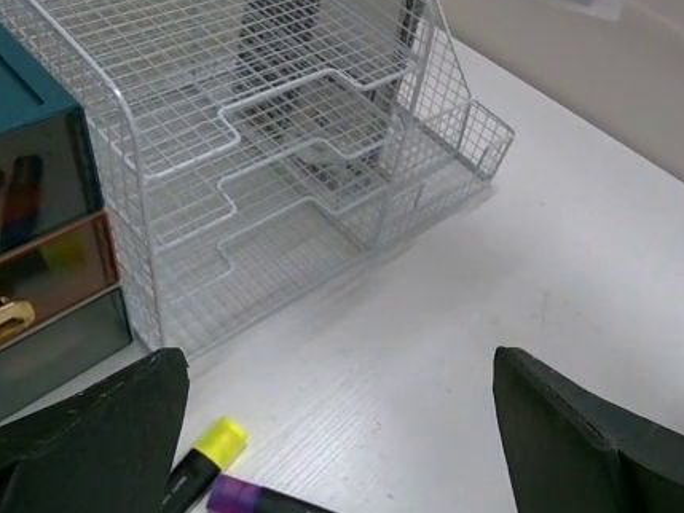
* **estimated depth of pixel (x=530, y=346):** 21.6 inches
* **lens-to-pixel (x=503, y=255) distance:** 24.3 inches
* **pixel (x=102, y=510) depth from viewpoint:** 4.0 inches
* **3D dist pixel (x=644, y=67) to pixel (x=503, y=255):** 11.8 inches
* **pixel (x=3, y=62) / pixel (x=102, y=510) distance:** 12.2 inches
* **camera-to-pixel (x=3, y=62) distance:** 13.3 inches
